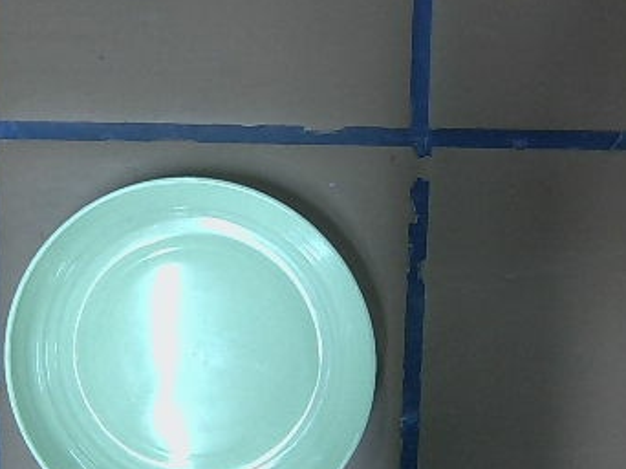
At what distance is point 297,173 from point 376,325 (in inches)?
3.81

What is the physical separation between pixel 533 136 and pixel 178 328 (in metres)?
0.224

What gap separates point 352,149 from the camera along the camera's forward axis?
47.0 cm

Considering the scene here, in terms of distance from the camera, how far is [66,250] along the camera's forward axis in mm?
465

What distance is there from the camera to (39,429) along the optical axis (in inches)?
18.72

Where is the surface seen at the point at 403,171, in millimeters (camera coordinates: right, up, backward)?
(50, 35, -471)

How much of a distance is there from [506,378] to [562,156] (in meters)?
0.127

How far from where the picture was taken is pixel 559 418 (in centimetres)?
48.4

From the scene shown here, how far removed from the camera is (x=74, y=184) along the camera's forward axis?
475 millimetres

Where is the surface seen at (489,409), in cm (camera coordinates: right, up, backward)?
(10.0, -10.0, -48.4)

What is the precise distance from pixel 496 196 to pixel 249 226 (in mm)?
137

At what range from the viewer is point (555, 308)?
0.478 metres

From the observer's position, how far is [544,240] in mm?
474

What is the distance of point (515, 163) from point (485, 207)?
1.12 inches

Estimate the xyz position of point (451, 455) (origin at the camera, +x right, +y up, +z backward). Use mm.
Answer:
(79, -127, -488)

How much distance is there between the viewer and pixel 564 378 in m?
0.482

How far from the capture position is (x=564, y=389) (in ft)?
1.584

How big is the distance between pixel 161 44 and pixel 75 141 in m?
0.073
